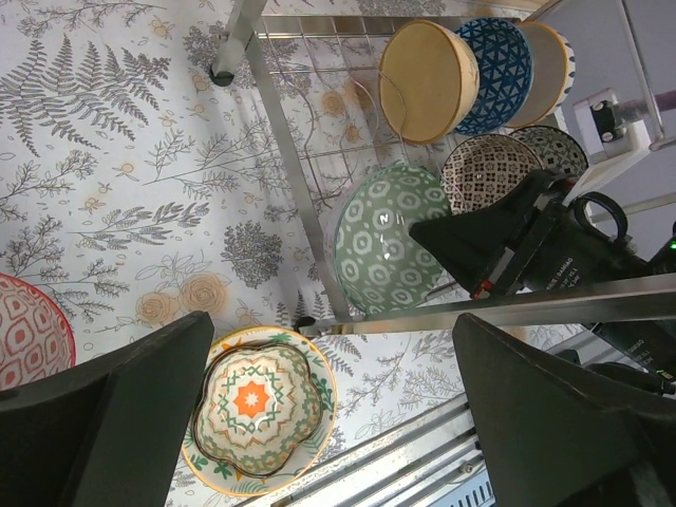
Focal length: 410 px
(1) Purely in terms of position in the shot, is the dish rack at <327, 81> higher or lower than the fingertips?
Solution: In the shot, the dish rack at <327, 81> appears higher than the fingertips.
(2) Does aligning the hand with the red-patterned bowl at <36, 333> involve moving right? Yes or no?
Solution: no
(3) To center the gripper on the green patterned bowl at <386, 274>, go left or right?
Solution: That's right.
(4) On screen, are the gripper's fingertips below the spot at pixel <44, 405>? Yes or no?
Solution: No.
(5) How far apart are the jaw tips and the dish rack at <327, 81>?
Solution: approx 14.8 inches
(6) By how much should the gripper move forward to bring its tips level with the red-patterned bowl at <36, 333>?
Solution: 2.5 inches more.
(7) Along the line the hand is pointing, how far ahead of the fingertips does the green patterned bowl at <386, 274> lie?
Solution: Looks like 5.3 inches.
